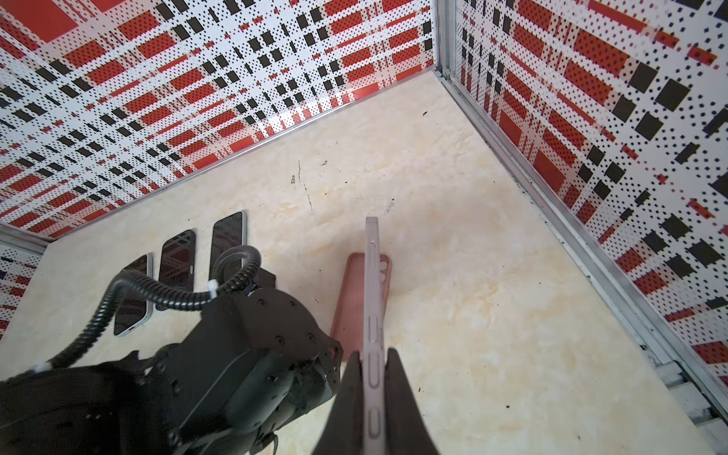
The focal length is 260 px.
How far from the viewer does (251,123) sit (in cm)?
66.4

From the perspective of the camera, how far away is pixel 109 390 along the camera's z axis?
0.137 m

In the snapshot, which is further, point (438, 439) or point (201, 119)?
point (201, 119)

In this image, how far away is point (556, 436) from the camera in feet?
0.853

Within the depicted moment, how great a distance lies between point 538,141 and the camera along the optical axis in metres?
0.424

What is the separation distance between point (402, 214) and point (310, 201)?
7.44 inches

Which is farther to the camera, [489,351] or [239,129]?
[239,129]

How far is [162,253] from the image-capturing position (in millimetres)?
537

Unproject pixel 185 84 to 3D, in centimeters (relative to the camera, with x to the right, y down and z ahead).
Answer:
(-39.9, -28.1, 55.4)

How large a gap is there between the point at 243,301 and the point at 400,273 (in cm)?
27.0

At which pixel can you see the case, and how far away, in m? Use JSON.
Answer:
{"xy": [351, 300], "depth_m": 0.386}

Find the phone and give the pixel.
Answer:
(372,283)

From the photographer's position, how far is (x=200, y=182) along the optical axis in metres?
0.639

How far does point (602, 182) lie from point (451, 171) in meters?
0.201

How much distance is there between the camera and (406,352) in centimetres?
33.3

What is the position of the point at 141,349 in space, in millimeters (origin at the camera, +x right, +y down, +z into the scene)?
(-402, 210, 450)

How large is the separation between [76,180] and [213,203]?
388 millimetres

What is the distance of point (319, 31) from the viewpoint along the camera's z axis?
54.4 centimetres

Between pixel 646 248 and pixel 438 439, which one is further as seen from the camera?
pixel 646 248
